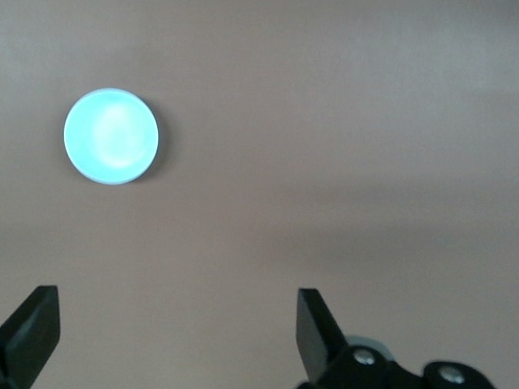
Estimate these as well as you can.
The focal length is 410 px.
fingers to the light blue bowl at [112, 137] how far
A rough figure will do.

about 41 cm

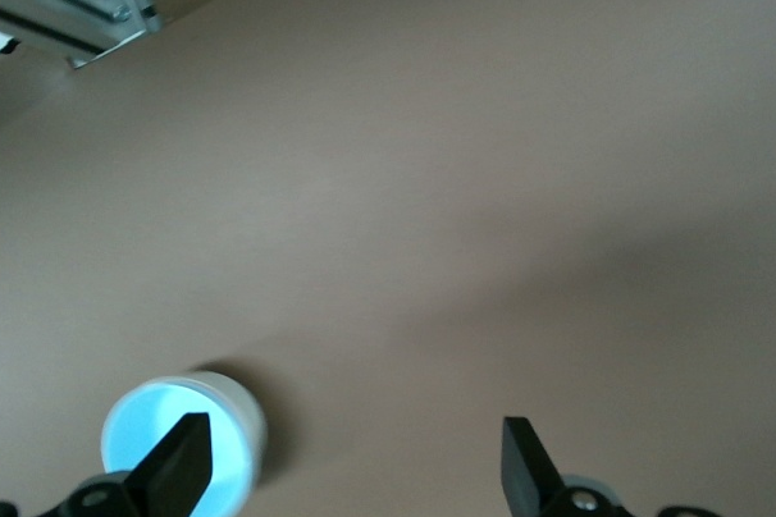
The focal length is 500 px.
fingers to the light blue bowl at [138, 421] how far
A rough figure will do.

about 33 cm

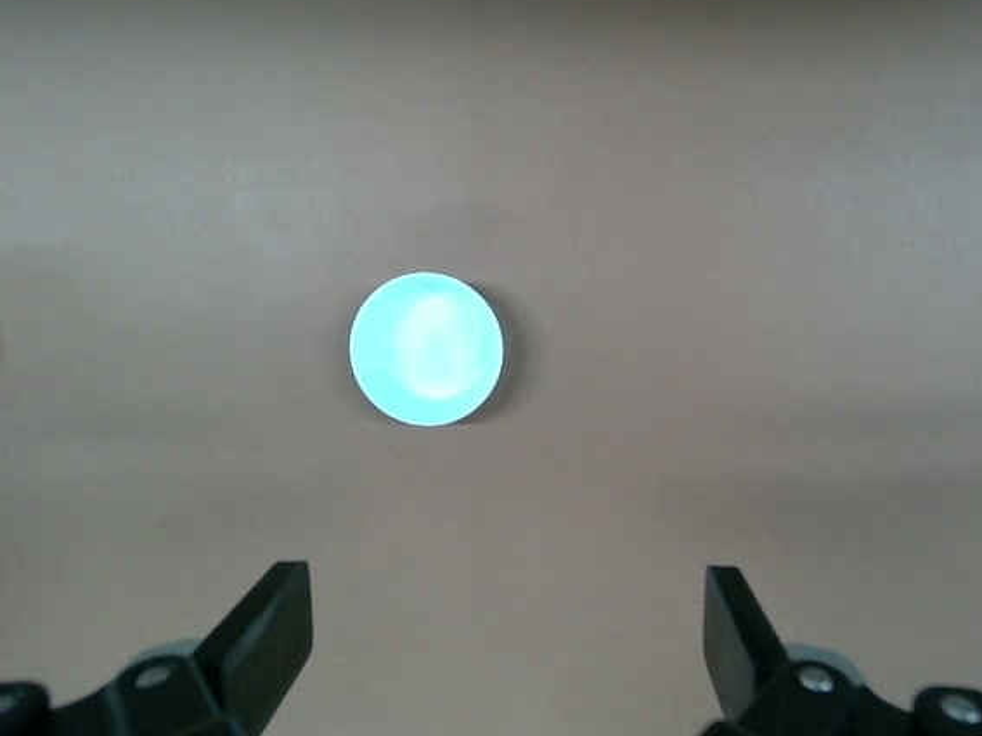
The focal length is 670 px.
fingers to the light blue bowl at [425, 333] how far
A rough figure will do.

about 40 cm

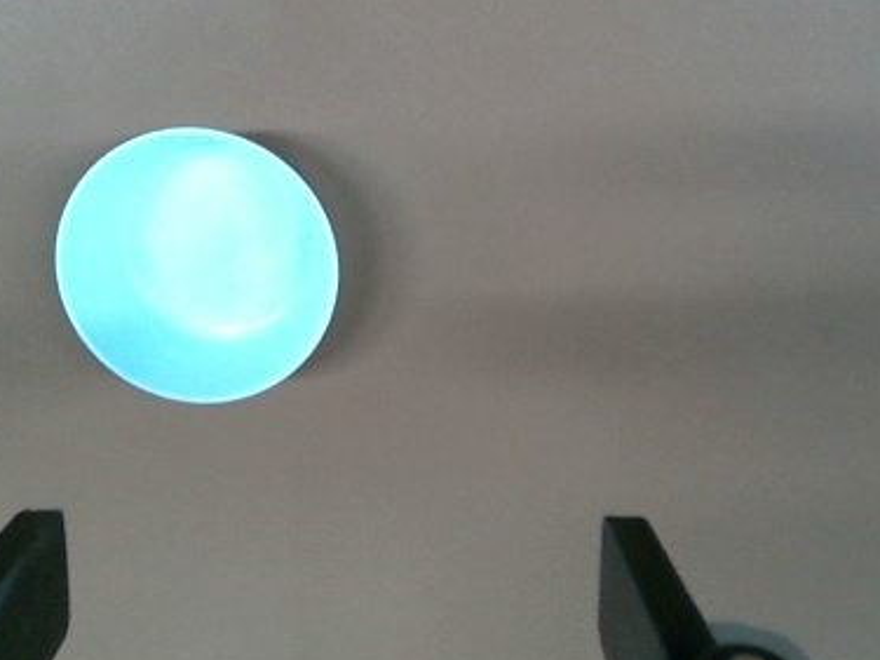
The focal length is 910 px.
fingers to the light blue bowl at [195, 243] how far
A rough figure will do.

about 27 cm

